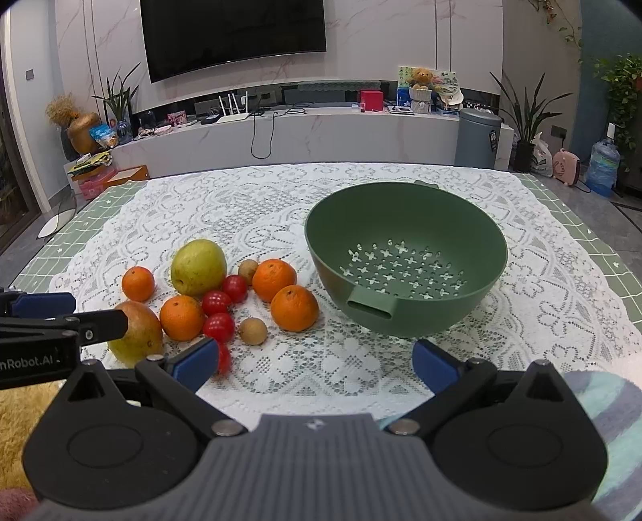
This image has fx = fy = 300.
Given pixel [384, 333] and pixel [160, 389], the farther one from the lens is pixel [384, 333].
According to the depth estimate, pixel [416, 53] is 1.5 m from the camera.
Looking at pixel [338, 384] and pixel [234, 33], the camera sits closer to pixel [338, 384].
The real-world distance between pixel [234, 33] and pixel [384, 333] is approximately 2.0 m.
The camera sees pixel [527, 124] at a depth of 1.4 m.
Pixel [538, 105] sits 1.4 m from the camera.
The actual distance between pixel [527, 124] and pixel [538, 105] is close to 0.2 m.
